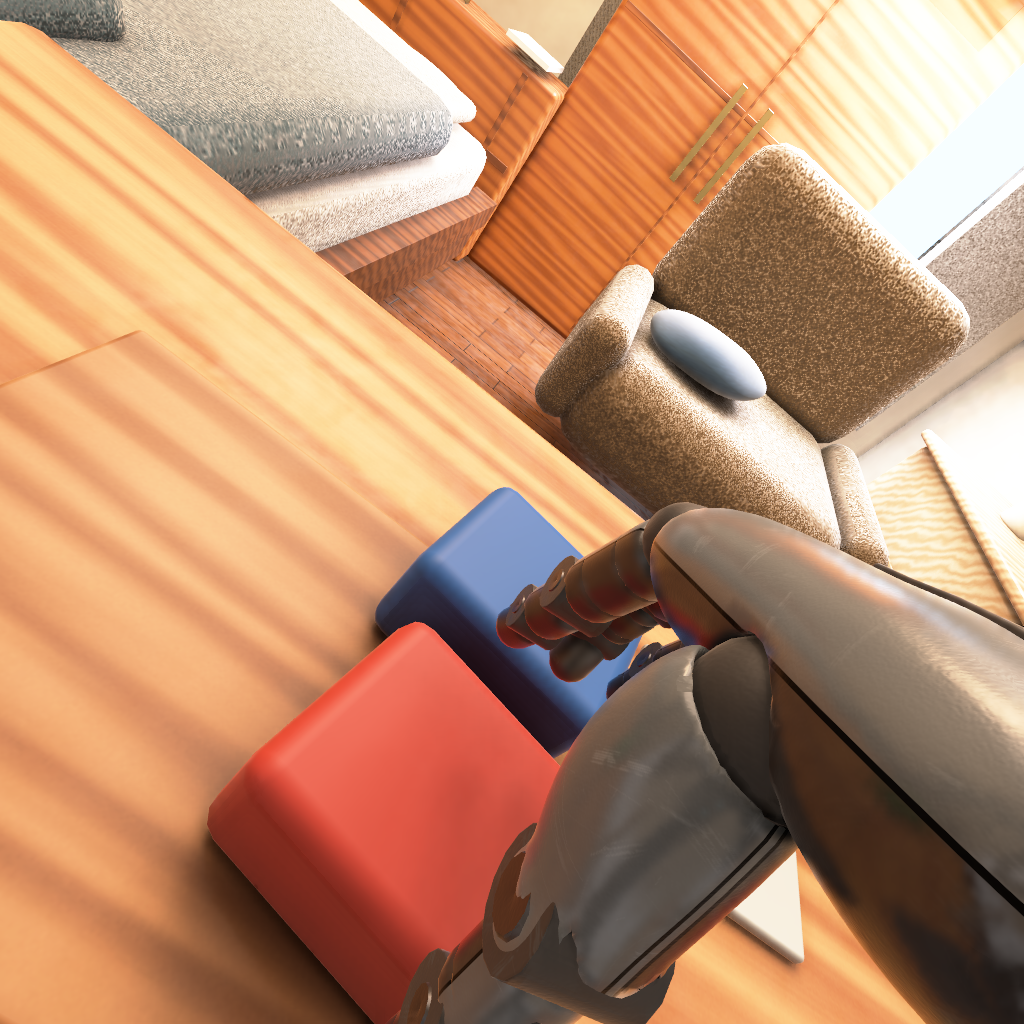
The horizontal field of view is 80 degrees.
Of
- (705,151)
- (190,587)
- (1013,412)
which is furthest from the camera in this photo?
(1013,412)

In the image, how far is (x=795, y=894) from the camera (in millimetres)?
342

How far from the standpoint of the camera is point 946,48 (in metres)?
1.883

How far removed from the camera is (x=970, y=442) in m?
2.892

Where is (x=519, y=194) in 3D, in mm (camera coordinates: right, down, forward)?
(30, -1275, 2462)

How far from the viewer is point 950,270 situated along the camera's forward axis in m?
2.689

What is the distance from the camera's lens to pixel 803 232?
1.723m

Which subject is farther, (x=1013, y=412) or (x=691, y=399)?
(x=1013, y=412)

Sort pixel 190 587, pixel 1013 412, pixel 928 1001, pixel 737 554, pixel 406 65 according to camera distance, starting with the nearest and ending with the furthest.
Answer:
pixel 928 1001
pixel 737 554
pixel 190 587
pixel 406 65
pixel 1013 412

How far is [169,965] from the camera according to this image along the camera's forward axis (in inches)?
7.23

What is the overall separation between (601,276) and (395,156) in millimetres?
1262

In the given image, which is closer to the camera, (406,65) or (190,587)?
(190,587)

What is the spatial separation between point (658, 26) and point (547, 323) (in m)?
1.087

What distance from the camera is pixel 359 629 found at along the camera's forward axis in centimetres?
29.0

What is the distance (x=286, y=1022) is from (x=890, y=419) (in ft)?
13.052

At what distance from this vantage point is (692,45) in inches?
80.90

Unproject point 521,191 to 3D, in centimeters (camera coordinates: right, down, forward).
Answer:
(3.8, -128.3, 245.4)

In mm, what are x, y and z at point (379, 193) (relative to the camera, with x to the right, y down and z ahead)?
(-327, -785, 1512)

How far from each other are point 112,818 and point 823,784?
22.0 cm

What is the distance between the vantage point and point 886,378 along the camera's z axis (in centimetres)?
186.6

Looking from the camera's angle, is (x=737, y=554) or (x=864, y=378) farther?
(x=864, y=378)

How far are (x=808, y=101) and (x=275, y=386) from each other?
2409 millimetres

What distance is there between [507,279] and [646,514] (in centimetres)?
121.7
